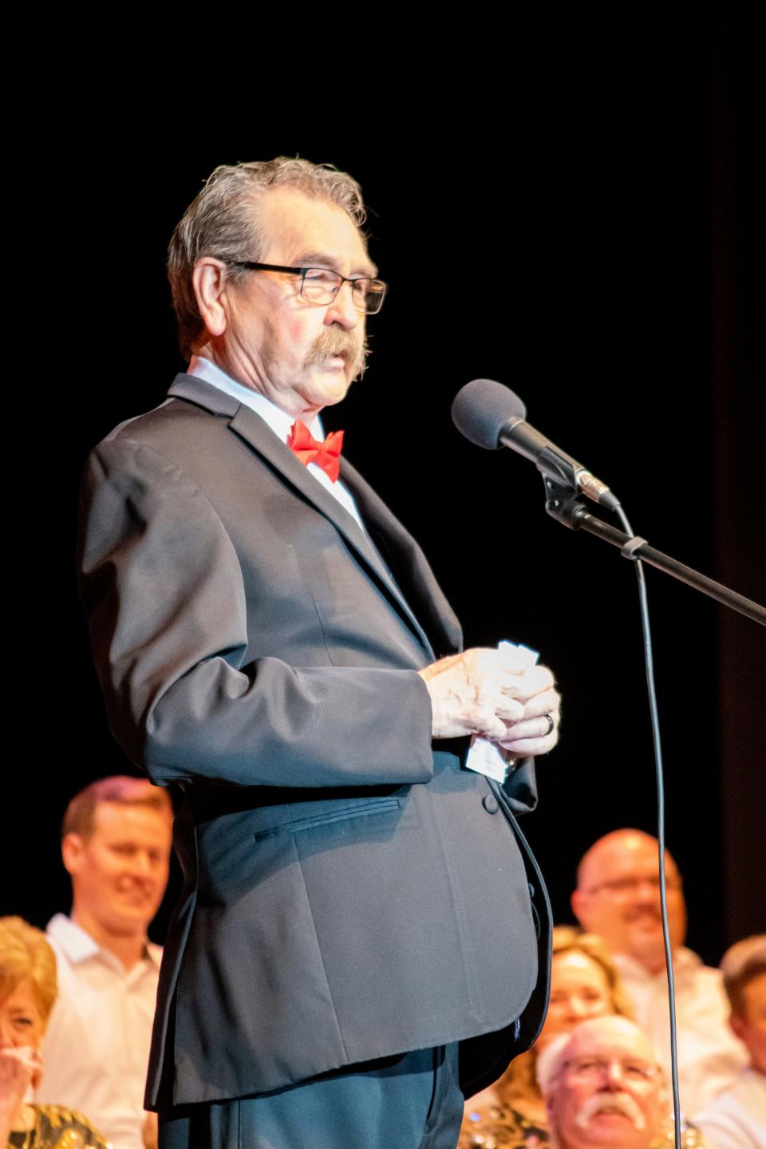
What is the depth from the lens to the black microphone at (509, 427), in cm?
326.2
